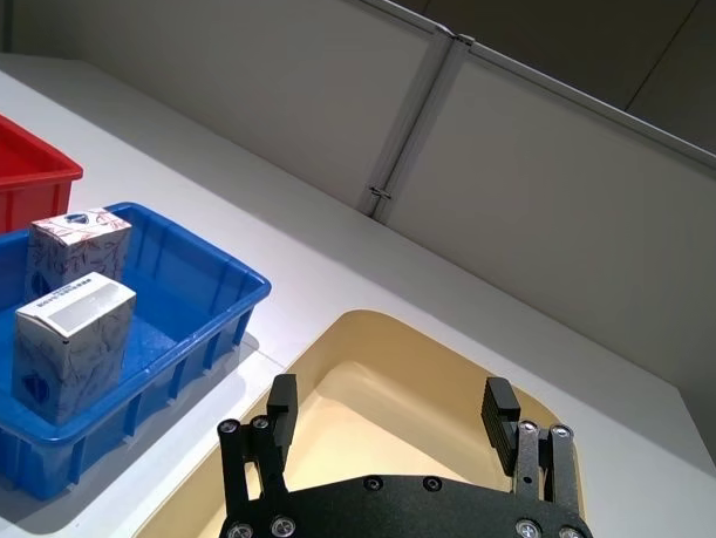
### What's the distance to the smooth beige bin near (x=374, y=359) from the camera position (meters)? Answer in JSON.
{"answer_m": 0.494}

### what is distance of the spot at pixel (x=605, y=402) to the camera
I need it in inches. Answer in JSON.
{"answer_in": 25.9}

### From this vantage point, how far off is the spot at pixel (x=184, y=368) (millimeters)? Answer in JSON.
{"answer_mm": 364}

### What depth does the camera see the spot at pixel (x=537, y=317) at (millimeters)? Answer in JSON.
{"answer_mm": 792}

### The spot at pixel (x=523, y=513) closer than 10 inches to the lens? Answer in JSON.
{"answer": true}

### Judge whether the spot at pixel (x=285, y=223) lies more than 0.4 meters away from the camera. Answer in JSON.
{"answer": true}

